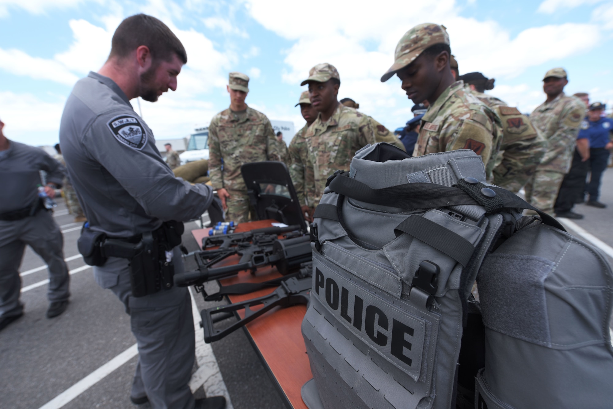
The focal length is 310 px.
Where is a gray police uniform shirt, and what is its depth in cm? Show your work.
Location: (120, 164)
Opposite edges: (71, 92), (161, 223)
Apparent span = sqrt((161 - 71)^2 + (223 - 92)^2) = 159 px
Real span ≈ 51.4 cm
Distance from the camera = focal length * real span / apparent span = 310 * 51.4 / 159 = 100.2 cm
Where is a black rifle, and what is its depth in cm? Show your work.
Location: (249, 254)
Opposite edges: (174, 276), (310, 239)
Apparent span = sqrt((310 - 174)^2 + (276 - 239)^2) = 141 px
Real span ≈ 58.8 cm
Distance from the camera = focal length * real span / apparent span = 310 * 58.8 / 141 = 129.3 cm
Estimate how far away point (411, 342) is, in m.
0.571
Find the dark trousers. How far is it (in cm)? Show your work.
Location: (572, 185)
Opposite edges: (561, 212), (580, 155)
Apparent span = sqrt((580 - 561)^2 + (212 - 155)^2) = 60 px
Real span ≈ 63.2 cm
Distance from the camera = focal length * real span / apparent span = 310 * 63.2 / 60 = 326.5 cm
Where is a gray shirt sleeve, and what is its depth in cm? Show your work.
Location: (144, 171)
Opposite edges: (90, 126), (198, 215)
Apparent span = sqrt((198 - 90)^2 + (215 - 126)^2) = 140 px
Real span ≈ 44.9 cm
Distance from the camera = focal length * real span / apparent span = 310 * 44.9 / 140 = 99.4 cm
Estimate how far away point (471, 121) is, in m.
1.083
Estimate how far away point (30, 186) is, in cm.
188.8
